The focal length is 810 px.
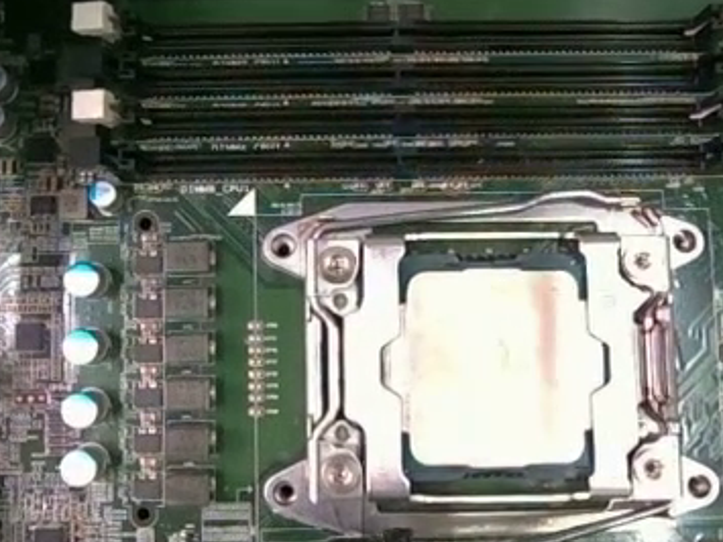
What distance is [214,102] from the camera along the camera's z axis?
18.8 centimetres

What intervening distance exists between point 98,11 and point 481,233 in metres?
0.098

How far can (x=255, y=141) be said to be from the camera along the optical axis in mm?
189

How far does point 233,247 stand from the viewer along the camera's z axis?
187 millimetres

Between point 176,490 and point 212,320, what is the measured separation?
0.038 meters

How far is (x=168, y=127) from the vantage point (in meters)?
0.185

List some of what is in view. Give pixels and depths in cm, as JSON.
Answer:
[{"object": "metal cover", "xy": [369, 373], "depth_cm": 18.0}, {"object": "chip", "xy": [495, 367], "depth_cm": 18.0}, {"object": "thin lever", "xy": [575, 534], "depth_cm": 18.4}]

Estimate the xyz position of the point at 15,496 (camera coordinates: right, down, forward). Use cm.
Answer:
(-7.8, 5.1, 18.0)

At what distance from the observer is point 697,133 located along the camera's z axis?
0.192 meters

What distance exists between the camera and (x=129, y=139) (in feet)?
0.596

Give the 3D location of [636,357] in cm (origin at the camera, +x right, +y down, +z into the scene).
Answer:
(6.1, 1.9, 18.4)

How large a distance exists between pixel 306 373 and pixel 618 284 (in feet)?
0.240

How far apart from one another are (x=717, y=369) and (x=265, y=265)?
10.7 cm

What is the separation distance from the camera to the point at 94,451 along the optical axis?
6.96 inches

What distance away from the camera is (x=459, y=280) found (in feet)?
0.595
